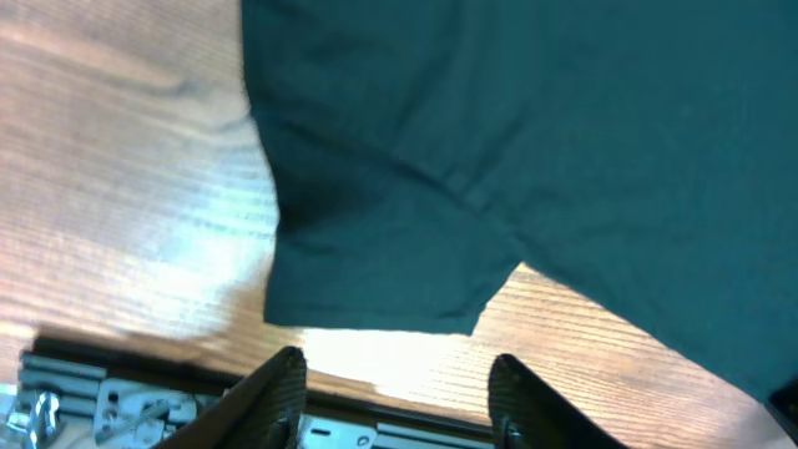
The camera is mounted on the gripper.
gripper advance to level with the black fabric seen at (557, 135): 179 mm
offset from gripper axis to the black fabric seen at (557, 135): right 98 mm; up 13 mm
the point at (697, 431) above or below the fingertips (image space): below
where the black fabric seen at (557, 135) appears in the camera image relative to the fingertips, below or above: above
